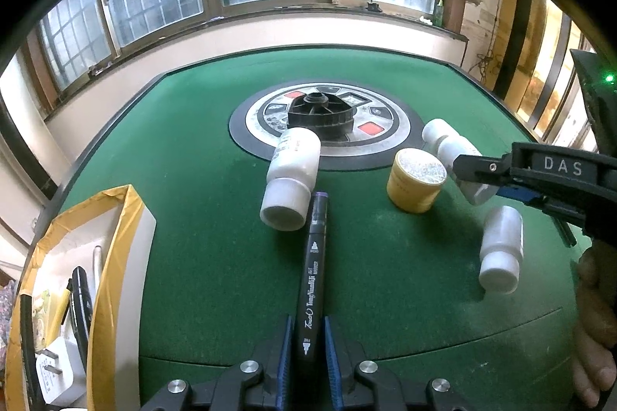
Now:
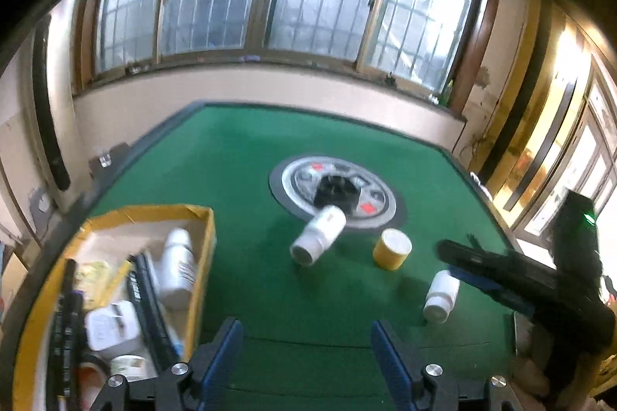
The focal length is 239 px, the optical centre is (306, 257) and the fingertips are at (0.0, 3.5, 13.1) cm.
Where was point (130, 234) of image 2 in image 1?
[75, 245]
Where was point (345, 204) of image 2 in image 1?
[333, 127]
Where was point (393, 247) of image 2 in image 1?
[416, 175]
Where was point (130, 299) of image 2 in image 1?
[74, 329]
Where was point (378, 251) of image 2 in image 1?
[394, 184]
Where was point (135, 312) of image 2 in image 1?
[77, 346]
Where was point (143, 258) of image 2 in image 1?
[79, 273]
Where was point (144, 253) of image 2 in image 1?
[84, 265]
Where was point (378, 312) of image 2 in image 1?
[411, 289]
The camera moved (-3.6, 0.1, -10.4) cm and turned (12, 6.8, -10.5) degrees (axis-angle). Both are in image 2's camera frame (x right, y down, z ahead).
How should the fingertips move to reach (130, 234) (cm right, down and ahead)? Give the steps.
In image 1: (75, 245)
Lens distortion: too large to triangulate
Estimated depth ≈ 23.5 cm
Right of the camera ≈ -21.7 cm
Down from the camera ≈ -2.8 cm
From the fingertips = (right, down, depth) - fingertips = (-21.7, -2.8, 23.5) - (0.0, 3.5, 13.1) = (-21.7, -6.3, 10.4) cm
Would the fingertips close on that exact spot? no
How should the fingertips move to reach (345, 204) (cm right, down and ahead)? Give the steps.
In image 1: (333, 127)
Lens distortion: too large to triangulate
Estimated depth ≈ 32.2 cm
Right of the camera ≈ 5.4 cm
Down from the camera ≈ -7.4 cm
From the fingertips = (right, down, depth) - fingertips = (5.4, -7.4, 32.2) - (0.0, 3.5, 13.1) = (5.4, -10.9, 19.1) cm
Would the fingertips close on that exact spot? no
